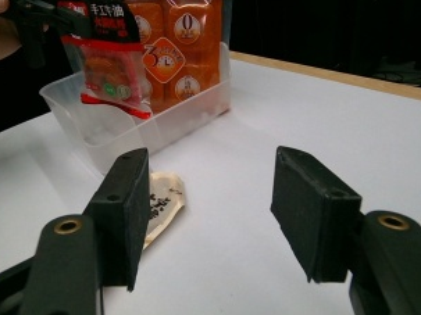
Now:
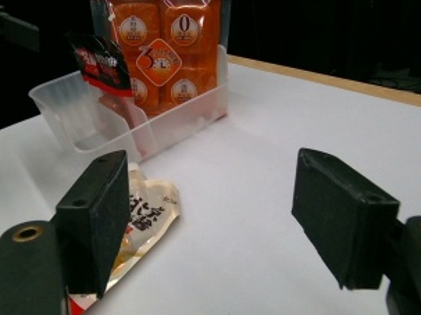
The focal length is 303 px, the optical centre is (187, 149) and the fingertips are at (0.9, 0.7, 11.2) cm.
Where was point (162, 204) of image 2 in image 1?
[168, 195]
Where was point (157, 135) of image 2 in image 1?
[162, 130]
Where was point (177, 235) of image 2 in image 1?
[182, 223]
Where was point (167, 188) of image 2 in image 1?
[173, 180]
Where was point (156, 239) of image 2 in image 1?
[162, 227]
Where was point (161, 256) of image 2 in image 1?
[168, 242]
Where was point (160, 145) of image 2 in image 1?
[165, 139]
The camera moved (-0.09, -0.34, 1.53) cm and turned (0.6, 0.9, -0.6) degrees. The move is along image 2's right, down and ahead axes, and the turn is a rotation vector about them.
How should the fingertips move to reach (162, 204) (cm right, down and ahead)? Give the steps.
Same point in image 1: (168, 195)
Lens distortion: small
With the camera's turn undone = (168, 195) rotated by (-0.6, -0.9, 0.6) degrees = (163, 198)
Disparity in y = 198 − 204 = -6 px, too small to triangulate
Depth by eye ≈ 28.9 cm
Right of the camera = (x − centre x) × depth ÷ focal length = (162 − 187) × 28.9 ÷ 303 = -2.4 cm
Down from the camera = (y − centre y) × depth ÷ focal length = (204 − 149) × 28.9 ÷ 303 = 5.2 cm
From the fingertips = (right, down, depth) − fingertips = (-2.4, 5.2, 28.9) − (0.9, 0.7, 11.2) = (-3.3, 4.5, 17.7) cm
Between the fingers? no
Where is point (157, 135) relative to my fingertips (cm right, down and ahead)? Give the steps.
Same point in image 1: (162, 130)
Lens distortion: small
With the camera's turn undone = (162, 130) rotated by (-0.6, -0.9, 0.6) degrees = (157, 133)
Disparity in y = 133 − 135 = -2 px, too small to triangulate
Depth by eye ≈ 35.9 cm
Right of the camera = (x − centre x) × depth ÷ focal length = (157 − 187) × 35.9 ÷ 303 = -3.6 cm
Down from the camera = (y − centre y) × depth ÷ focal length = (135 − 149) × 35.9 ÷ 303 = -1.7 cm
From the fingertips = (right, down, depth) − fingertips = (-3.6, -1.7, 35.9) − (0.9, 0.7, 11.2) = (-4.5, -2.4, 24.7) cm
Between the fingers? no
